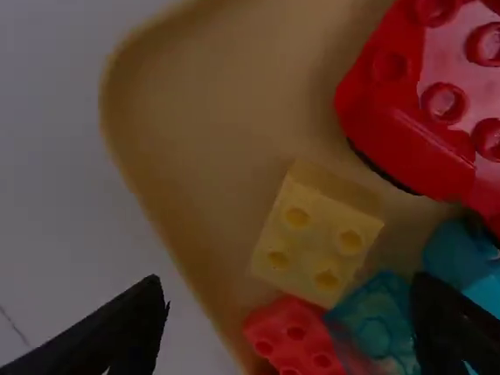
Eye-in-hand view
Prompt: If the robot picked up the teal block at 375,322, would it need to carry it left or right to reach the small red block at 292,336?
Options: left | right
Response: left

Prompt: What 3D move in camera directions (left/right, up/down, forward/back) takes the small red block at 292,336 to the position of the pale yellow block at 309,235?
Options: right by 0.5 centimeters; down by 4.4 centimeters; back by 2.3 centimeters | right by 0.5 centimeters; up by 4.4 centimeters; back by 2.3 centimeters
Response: right by 0.5 centimeters; up by 4.4 centimeters; back by 2.3 centimeters

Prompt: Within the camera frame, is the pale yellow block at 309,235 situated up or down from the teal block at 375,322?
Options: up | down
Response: up

